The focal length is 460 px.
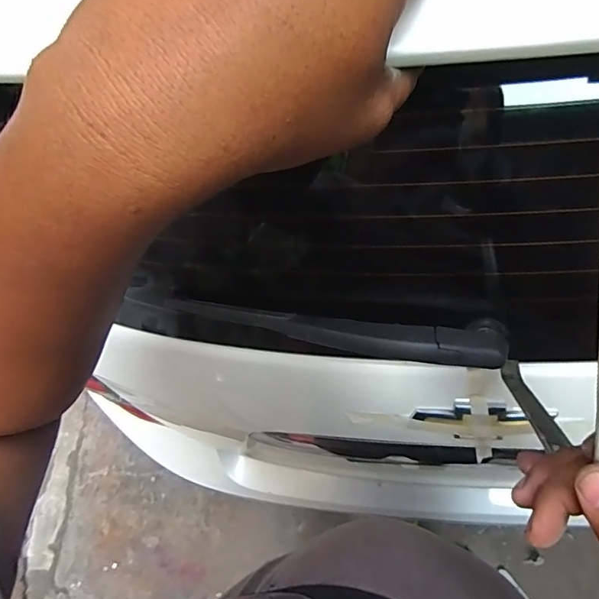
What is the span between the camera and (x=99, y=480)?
1684 mm

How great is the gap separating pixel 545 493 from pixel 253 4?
0.245 m

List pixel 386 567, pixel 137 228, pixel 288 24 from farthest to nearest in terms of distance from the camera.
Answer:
pixel 386 567 → pixel 137 228 → pixel 288 24

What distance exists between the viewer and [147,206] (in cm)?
14.3

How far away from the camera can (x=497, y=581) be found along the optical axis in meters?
0.374

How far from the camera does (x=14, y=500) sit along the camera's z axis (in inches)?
9.99

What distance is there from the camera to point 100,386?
2.702 feet

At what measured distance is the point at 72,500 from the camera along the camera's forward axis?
5.477 ft

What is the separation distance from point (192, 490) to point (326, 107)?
5.343 ft

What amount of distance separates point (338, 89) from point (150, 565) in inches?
67.15

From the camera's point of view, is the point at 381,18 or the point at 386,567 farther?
the point at 386,567

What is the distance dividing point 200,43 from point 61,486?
1.888 meters

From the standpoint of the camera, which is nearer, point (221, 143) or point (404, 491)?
point (221, 143)

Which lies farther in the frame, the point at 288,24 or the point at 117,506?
the point at 117,506

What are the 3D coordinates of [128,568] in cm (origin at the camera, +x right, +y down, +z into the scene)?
(-50.4, 80.8, 153.5)

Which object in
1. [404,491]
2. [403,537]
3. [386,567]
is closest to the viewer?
[386,567]

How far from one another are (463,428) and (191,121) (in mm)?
496

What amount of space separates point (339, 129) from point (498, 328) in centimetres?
36.4

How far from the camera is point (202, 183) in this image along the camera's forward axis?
141mm

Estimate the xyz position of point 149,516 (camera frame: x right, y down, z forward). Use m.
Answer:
(-0.463, 0.682, 1.590)

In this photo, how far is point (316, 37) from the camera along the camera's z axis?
0.405 feet

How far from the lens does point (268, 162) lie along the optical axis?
149 millimetres

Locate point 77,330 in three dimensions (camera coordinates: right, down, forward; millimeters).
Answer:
(-93, 12, 211)
